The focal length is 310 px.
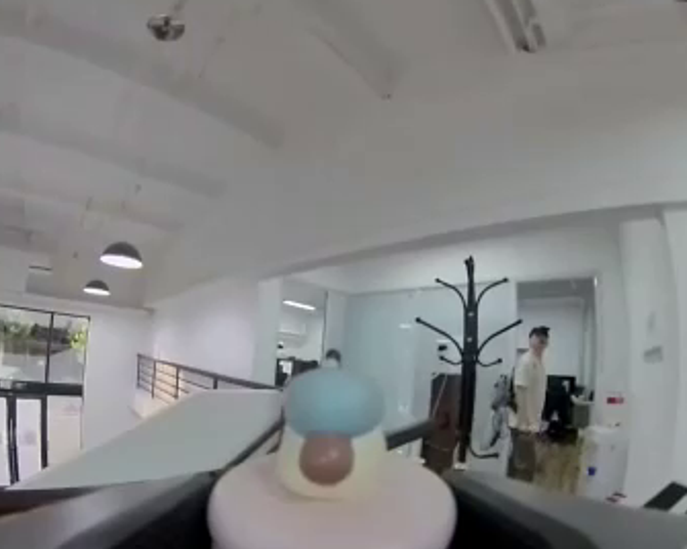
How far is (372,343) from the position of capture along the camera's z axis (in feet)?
14.455

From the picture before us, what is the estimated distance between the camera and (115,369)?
5.619 meters

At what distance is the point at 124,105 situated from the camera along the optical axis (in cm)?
265.5

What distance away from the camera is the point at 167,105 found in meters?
2.773

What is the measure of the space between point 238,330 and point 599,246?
4.323 metres

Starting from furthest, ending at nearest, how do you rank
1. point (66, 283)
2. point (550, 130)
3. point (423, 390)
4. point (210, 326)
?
point (66, 283) → point (210, 326) → point (423, 390) → point (550, 130)

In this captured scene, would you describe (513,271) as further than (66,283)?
No

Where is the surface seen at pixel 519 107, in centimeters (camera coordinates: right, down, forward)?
(112.7, -110.3, 179.7)

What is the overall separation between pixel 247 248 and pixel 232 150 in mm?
1222

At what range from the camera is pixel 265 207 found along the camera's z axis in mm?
3405

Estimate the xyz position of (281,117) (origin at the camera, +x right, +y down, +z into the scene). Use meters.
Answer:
(-0.612, -1.645, 3.082)

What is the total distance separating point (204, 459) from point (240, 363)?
1.748 meters

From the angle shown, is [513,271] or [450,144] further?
[513,271]

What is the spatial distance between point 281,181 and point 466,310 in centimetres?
271.0

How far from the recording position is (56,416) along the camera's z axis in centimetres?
478.6

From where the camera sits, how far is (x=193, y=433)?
1927 millimetres

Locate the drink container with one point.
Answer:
(331, 531)

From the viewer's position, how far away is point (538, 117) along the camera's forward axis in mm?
1705
